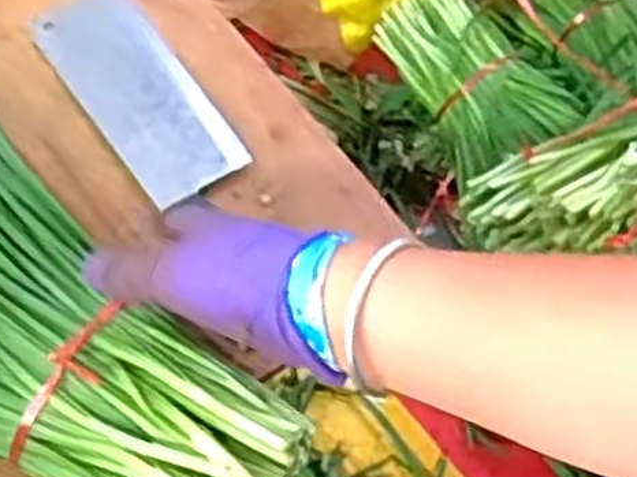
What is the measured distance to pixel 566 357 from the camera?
1.122 feet

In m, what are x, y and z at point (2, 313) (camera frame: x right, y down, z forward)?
(-0.155, 0.037, 0.489)

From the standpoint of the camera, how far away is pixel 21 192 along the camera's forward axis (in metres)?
0.54

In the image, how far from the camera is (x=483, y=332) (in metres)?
0.36

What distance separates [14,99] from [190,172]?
12.9 cm

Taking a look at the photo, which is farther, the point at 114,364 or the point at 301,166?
the point at 301,166

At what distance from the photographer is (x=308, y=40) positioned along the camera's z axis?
3.317ft

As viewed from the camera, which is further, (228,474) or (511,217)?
(511,217)

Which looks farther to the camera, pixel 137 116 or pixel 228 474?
pixel 137 116

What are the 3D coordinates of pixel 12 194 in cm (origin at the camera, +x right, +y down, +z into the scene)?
(-16.4, -2.4, 53.7)

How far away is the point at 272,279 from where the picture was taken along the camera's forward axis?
1.378 ft

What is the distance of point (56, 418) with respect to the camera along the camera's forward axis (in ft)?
1.55

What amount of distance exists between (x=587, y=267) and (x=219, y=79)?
0.36 meters

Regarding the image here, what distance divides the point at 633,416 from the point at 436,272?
0.295 feet

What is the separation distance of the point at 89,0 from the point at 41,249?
235 mm

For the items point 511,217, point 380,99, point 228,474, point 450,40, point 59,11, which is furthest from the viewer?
point 380,99

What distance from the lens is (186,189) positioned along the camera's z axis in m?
0.61

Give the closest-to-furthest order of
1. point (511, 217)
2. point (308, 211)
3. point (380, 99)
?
point (308, 211) < point (511, 217) < point (380, 99)

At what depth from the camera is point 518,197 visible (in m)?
0.78

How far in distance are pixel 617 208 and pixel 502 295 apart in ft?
1.14

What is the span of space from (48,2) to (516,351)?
45.9cm

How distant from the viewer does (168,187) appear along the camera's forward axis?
0.60m

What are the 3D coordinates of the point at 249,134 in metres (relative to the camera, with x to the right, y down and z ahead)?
(-0.044, -0.065, 0.642)
